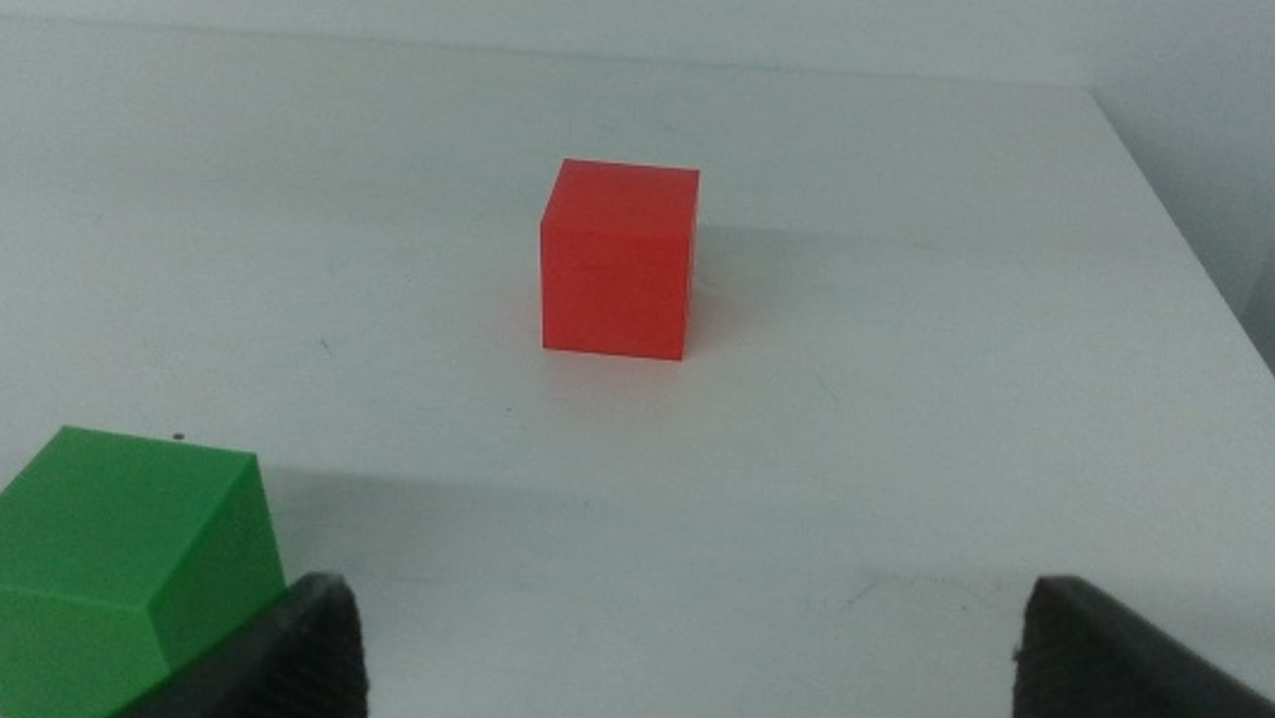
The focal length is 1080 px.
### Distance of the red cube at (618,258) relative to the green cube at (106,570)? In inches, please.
About 7.2 inches apart.

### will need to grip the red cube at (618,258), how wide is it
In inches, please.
Roughly 2.0 inches.

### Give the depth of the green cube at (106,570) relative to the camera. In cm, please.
Its depth is about 23.3 centimetres.

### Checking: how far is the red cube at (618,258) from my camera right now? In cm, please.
Looks like 35.8 centimetres.

